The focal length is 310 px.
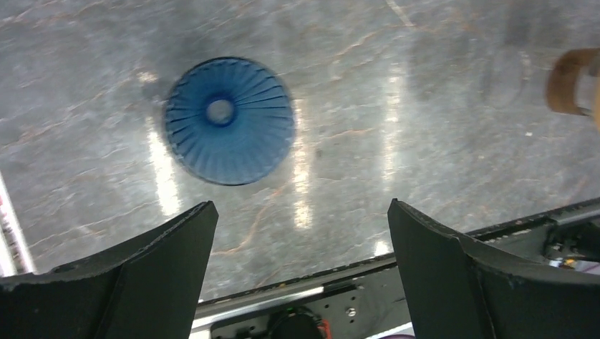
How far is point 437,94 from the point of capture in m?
0.384

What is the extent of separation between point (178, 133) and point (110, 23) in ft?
0.375

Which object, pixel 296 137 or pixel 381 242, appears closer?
pixel 296 137

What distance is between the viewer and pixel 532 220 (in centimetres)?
54.5

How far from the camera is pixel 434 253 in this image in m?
0.096

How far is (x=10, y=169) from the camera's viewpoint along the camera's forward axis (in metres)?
0.255

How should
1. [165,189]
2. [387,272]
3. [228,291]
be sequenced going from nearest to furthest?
[165,189] < [228,291] < [387,272]

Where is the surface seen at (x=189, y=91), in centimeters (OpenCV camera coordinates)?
(-7.9, -5.6, 22.3)

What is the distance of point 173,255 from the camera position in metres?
0.100

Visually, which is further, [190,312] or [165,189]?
[165,189]

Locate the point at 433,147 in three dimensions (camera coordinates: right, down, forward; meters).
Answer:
(0.178, -0.029, 0.407)

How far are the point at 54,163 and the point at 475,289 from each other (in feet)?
1.041

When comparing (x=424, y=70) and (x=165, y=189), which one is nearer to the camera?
(x=165, y=189)

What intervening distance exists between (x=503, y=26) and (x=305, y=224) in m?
0.358

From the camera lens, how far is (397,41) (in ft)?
1.123

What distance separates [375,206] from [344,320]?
0.169 metres

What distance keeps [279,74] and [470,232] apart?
397mm

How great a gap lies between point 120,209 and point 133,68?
131mm

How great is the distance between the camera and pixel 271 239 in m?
0.362

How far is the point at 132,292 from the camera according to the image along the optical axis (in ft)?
0.250

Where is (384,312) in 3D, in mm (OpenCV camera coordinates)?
(129, 218, 465)

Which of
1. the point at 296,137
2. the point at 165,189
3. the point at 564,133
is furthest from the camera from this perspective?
the point at 564,133

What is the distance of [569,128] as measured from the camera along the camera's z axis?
50.0 centimetres
